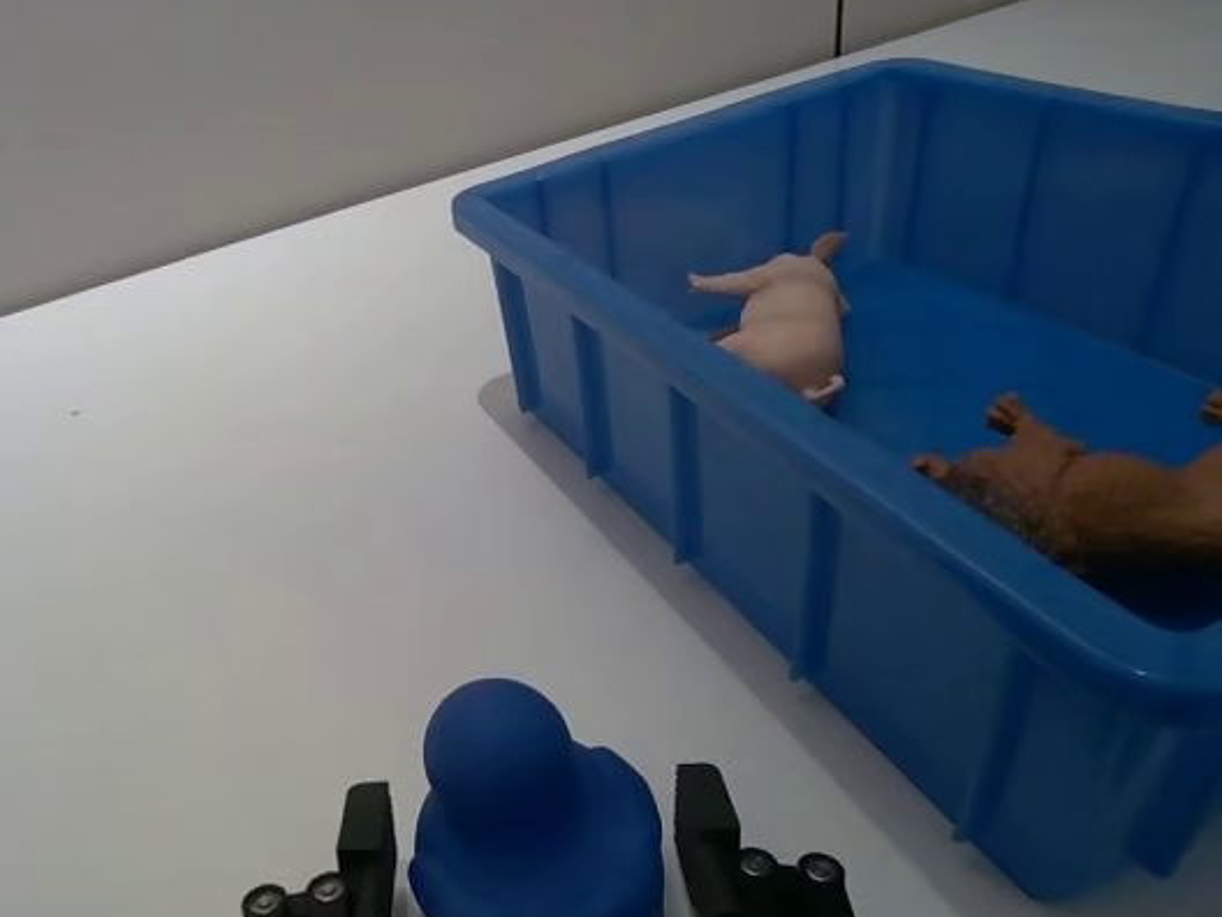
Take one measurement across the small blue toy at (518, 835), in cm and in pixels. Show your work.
True span ≈ 4.5 cm
Edges: (415, 835), (660, 835)
Span in pixels = 660 - 415 = 245 px
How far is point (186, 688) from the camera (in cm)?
23.8
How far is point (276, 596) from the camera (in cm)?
26.1
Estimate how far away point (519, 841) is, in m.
0.15
